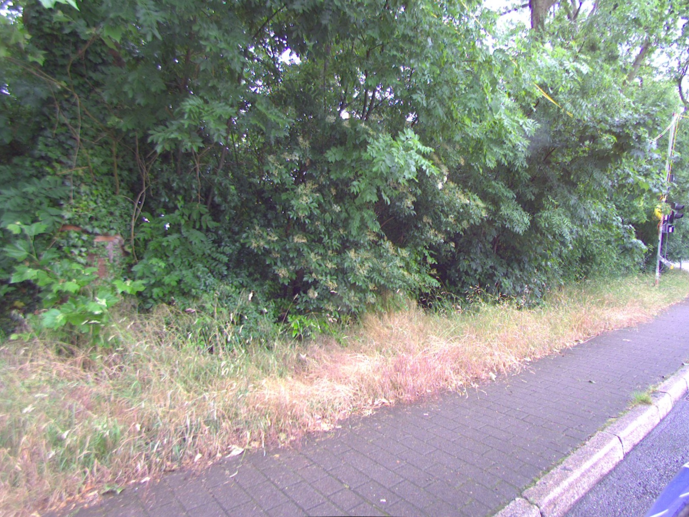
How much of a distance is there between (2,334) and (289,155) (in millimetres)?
2887

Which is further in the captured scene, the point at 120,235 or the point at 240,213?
the point at 240,213

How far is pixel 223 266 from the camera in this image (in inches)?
196

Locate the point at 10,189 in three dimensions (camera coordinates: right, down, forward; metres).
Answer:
(-2.65, -0.53, 3.45)

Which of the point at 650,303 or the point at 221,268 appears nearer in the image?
the point at 221,268

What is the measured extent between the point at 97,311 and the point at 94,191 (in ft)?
3.67

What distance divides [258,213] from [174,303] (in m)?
1.27

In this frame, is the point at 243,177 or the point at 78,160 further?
the point at 243,177

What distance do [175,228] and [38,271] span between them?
52.1 inches

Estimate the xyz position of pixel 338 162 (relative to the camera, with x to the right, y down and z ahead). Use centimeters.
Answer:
(-6, -98, 450)

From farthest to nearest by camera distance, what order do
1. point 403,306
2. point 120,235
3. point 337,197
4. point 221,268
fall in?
point 403,306
point 337,197
point 221,268
point 120,235

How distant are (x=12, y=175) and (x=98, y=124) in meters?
0.83

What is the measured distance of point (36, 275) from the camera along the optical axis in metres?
3.33

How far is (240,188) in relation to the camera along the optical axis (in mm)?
4728

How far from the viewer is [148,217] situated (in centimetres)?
432

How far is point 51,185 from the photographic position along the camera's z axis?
3799mm

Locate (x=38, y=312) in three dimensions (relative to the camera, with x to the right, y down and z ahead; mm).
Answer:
(-2444, 416, 3491)

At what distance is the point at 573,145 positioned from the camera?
704cm

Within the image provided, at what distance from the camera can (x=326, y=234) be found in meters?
4.88

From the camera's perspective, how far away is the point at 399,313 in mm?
6430

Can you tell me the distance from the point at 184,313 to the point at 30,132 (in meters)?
2.07

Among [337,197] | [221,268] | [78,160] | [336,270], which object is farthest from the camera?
[337,197]

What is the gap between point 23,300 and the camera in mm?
3774
